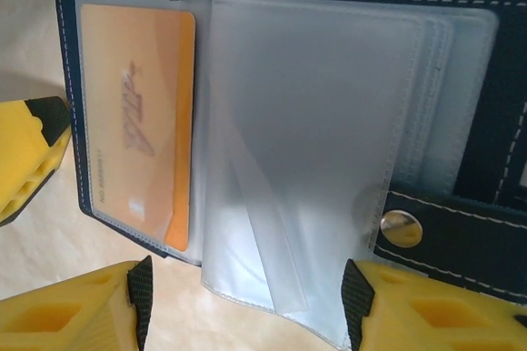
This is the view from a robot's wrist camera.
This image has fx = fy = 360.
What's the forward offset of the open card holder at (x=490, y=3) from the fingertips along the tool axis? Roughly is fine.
1 centimetre
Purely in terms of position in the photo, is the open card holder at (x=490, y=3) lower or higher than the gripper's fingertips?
Higher
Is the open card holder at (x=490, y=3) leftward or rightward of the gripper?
Right
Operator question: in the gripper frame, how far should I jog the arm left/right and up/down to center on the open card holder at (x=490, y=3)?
Right by 2.0 inches, up by 2.6 inches
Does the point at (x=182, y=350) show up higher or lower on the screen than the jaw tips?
Lower
